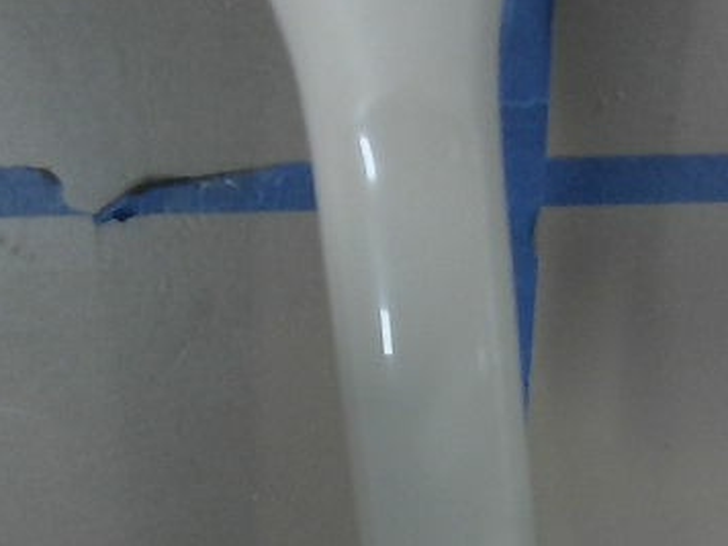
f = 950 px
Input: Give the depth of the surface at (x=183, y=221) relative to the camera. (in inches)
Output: 7.2
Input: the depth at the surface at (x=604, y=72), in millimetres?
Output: 165
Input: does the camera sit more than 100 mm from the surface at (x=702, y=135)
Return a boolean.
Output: True
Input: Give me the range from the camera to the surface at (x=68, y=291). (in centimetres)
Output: 19.0
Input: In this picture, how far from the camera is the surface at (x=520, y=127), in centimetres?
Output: 17.0
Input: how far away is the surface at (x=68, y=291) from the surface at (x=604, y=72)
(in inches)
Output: 4.3
